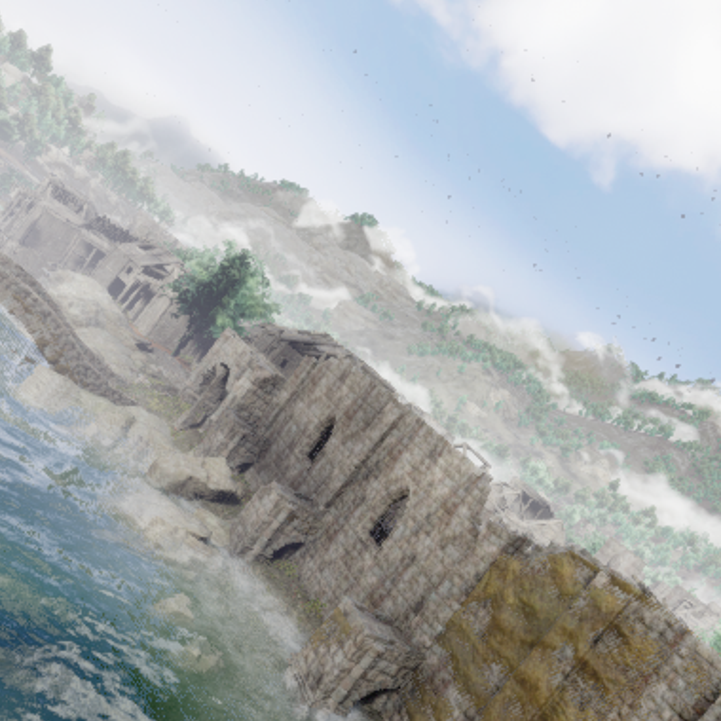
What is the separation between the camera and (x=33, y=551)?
2094 centimetres

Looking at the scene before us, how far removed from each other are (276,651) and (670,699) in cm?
1405

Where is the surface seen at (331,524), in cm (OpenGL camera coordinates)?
(-141, -826, -2921)

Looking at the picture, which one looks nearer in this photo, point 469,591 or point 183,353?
point 469,591

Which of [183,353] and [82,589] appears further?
[183,353]

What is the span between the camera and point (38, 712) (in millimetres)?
14472

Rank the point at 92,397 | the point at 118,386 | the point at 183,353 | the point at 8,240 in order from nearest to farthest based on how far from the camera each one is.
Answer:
the point at 92,397
the point at 118,386
the point at 183,353
the point at 8,240

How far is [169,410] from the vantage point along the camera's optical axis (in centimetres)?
4268

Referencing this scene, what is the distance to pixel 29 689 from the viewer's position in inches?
590

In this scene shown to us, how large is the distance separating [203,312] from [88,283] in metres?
13.7

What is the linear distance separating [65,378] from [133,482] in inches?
414

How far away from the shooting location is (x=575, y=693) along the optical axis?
672 inches

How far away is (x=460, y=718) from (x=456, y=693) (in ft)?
2.74

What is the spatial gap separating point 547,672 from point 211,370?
1185 inches

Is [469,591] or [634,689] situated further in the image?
[469,591]

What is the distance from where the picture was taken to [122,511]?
26398 millimetres

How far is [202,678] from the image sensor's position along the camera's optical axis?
18924 mm

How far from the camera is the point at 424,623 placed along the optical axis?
22030 millimetres

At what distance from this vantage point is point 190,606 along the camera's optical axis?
21953 mm

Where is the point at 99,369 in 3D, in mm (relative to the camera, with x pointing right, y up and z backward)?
(-17229, -972, -41874)

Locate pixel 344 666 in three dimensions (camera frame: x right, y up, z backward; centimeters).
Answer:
(-55, -1065, -1963)

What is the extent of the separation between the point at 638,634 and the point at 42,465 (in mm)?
25142

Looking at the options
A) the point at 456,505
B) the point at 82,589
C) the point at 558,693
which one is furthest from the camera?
the point at 456,505
